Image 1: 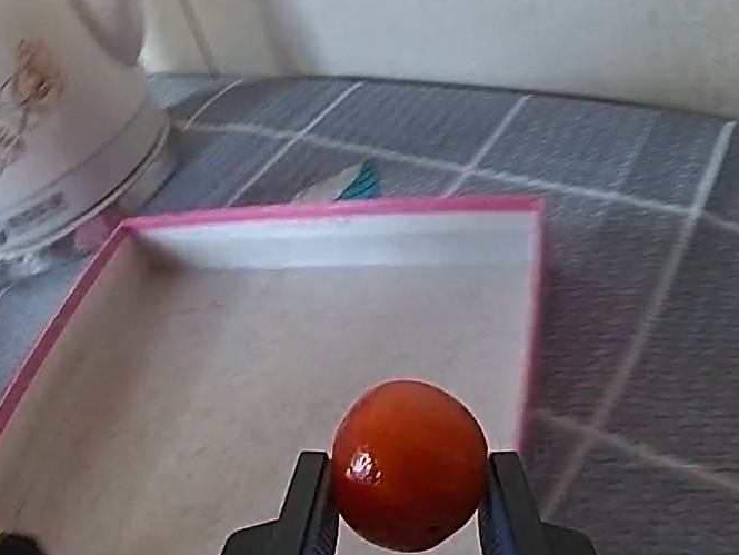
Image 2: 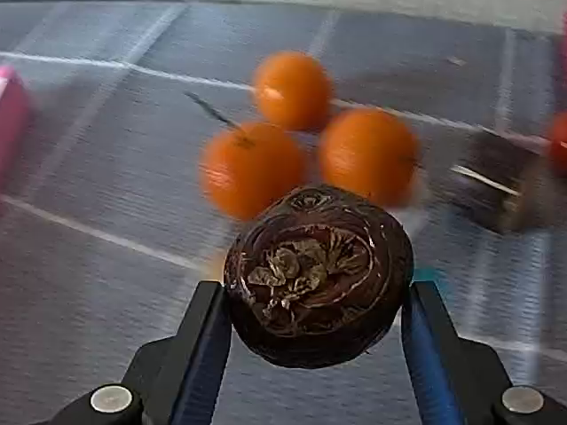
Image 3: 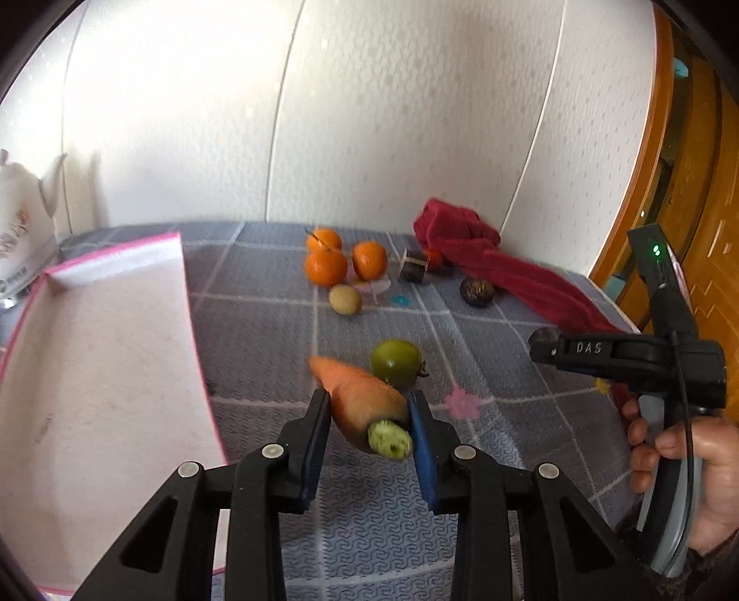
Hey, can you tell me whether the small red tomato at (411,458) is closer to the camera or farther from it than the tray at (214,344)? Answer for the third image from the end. closer
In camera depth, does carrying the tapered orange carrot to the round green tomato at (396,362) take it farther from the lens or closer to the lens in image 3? farther
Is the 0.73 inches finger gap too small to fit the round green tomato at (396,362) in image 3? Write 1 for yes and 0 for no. 1
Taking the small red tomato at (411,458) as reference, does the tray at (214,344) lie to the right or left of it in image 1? left
